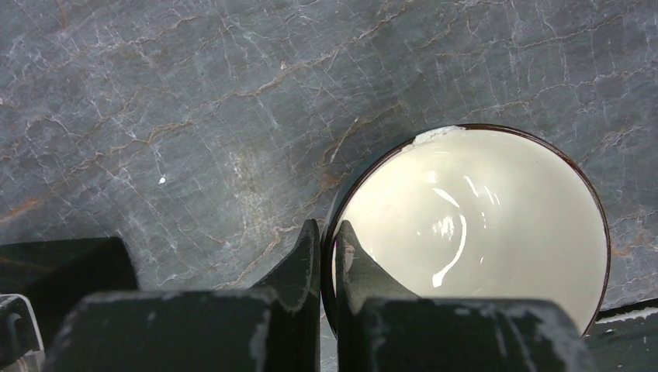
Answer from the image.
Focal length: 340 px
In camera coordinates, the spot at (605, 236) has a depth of 0.126 metres.
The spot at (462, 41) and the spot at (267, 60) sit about 0.123 metres from each other.
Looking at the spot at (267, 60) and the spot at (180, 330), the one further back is the spot at (267, 60).
